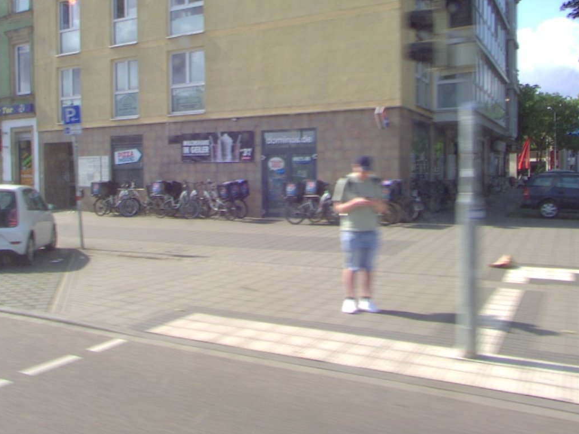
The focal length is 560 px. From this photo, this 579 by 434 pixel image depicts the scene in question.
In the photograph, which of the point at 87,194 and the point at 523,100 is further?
the point at 523,100

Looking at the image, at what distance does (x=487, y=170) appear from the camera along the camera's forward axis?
3777 centimetres

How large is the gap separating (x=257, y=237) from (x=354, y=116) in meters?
5.13

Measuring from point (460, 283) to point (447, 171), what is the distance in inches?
728

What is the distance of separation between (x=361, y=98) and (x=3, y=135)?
55.1ft

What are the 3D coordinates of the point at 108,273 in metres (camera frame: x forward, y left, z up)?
(9.26, 3.07, -0.92)

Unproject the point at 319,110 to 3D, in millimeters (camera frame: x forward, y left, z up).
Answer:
(17191, -918, 3180)

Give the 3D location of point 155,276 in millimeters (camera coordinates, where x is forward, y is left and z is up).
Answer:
(9016, 2199, -937)

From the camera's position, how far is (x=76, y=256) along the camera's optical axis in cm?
1138

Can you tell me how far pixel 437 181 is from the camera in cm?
2335

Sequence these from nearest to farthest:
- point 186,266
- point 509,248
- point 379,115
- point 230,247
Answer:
point 186,266, point 509,248, point 230,247, point 379,115

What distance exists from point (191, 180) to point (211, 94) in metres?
3.02

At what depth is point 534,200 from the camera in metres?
19.4

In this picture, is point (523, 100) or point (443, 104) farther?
point (523, 100)

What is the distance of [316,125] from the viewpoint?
1735 centimetres

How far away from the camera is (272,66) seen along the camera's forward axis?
17.8 metres

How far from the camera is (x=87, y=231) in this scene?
1599 centimetres

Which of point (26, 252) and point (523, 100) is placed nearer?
point (26, 252)

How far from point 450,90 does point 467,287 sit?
1318cm

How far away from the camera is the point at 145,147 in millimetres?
20427

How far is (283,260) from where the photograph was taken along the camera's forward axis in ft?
35.2

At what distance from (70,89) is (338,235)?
1842cm

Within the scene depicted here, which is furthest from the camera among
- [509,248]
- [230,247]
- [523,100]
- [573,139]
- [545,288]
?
[573,139]
